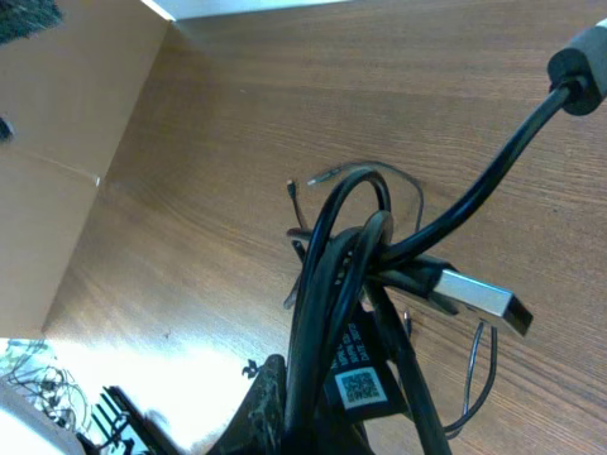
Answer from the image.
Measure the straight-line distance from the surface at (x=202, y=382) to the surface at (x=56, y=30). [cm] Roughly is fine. 76
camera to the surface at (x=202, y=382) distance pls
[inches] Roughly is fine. 24
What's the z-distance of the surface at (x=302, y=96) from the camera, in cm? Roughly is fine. 64
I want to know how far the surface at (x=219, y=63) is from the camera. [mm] 807
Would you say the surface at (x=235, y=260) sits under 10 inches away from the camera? No
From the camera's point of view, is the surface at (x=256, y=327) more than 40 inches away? No
